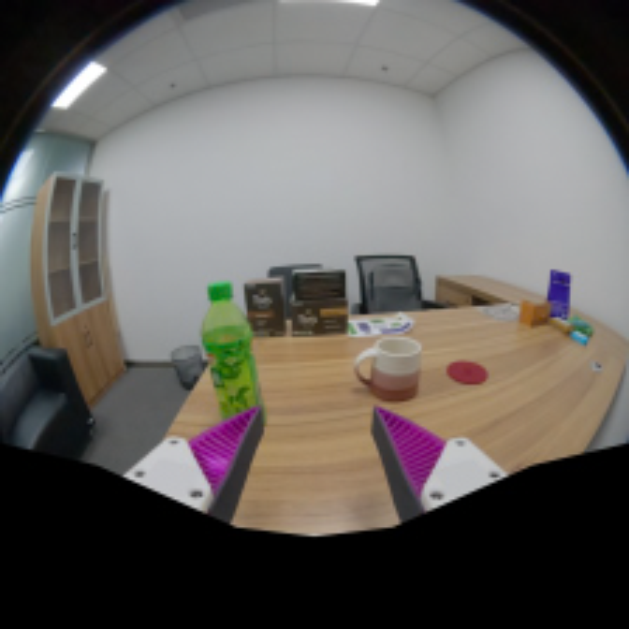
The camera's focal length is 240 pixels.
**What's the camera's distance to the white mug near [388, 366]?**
34.4cm.

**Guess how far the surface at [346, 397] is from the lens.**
37.7cm.

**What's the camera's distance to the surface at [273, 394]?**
39.5cm.

